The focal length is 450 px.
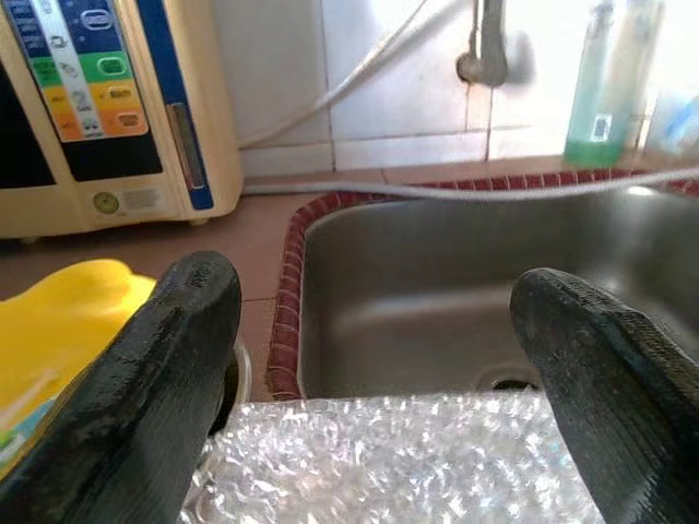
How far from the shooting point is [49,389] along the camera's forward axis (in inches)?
8.27

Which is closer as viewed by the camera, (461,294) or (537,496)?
(537,496)

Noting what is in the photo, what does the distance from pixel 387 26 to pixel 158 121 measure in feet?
0.895

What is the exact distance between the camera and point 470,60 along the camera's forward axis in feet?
1.568

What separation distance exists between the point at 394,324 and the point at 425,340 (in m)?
0.040

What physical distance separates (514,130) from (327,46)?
0.820 feet

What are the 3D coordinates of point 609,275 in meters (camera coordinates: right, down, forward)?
(0.306, 0.017, 0.519)

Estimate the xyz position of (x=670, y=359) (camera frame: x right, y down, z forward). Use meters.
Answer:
(0.048, 0.015, 0.066)

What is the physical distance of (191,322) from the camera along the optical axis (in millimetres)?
72

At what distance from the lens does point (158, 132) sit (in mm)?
350

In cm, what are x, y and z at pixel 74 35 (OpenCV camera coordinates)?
(-19.9, -16.2, 31.1)

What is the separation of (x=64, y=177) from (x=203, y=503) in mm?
322

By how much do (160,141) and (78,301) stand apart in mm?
162

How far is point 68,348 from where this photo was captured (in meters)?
0.232

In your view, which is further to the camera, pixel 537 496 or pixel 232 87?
pixel 232 87

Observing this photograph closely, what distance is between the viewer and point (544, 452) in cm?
14.9

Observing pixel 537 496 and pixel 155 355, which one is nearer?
pixel 155 355

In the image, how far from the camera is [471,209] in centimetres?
47.9

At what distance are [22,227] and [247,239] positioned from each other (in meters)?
0.190

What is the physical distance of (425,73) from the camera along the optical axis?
1.651ft

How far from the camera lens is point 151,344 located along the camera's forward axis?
0.217ft

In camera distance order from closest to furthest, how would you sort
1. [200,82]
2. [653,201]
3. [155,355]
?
1. [155,355]
2. [200,82]
3. [653,201]

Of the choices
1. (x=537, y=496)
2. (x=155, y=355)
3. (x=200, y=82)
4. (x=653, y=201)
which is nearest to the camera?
(x=155, y=355)
